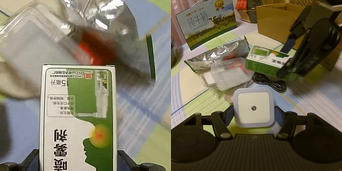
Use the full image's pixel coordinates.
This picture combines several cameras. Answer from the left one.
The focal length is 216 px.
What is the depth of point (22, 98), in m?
0.229
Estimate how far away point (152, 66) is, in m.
0.216
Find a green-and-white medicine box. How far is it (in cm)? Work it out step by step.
Location: (79, 138)
Edges: (39, 139), (116, 139)
Size in the image = 116 − 39 = 77 px
Physical size ≈ 4.9 cm
Depth = focal length × physical size ÷ size in the image = 216 × 4.9 ÷ 77 = 13.7 cm
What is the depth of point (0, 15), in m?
0.280
